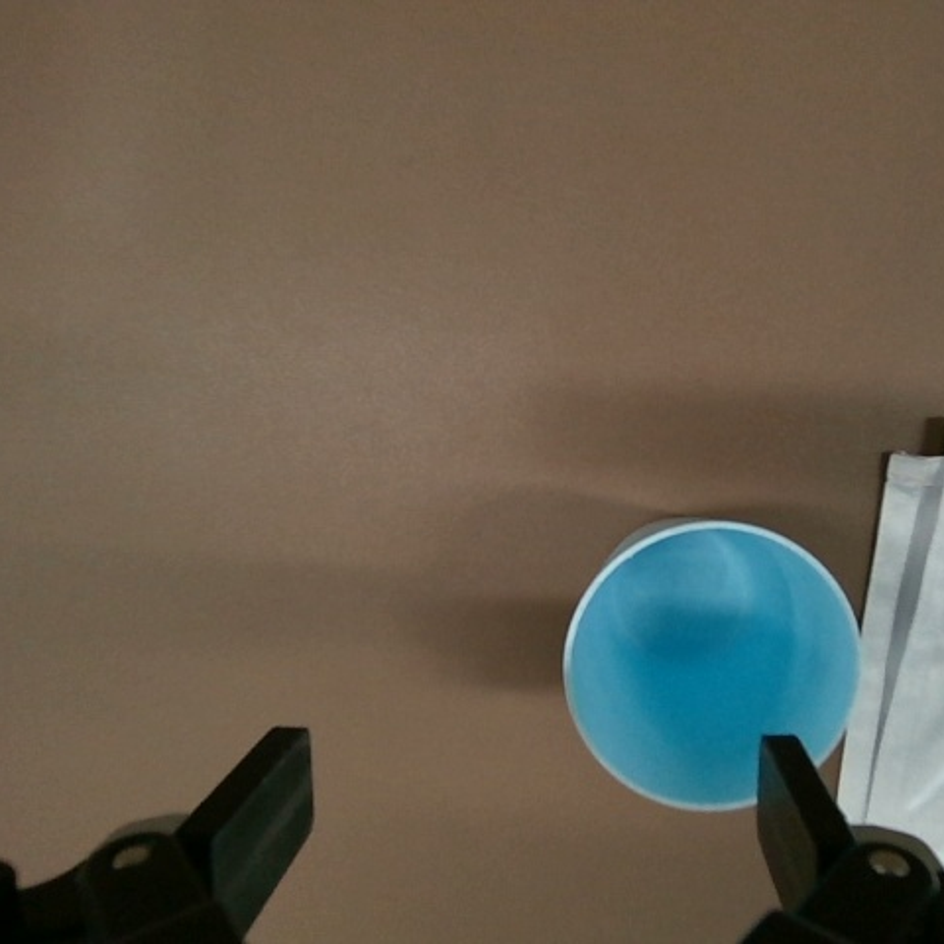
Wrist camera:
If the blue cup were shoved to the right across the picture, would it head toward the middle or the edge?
the edge
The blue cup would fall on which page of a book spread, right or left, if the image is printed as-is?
right
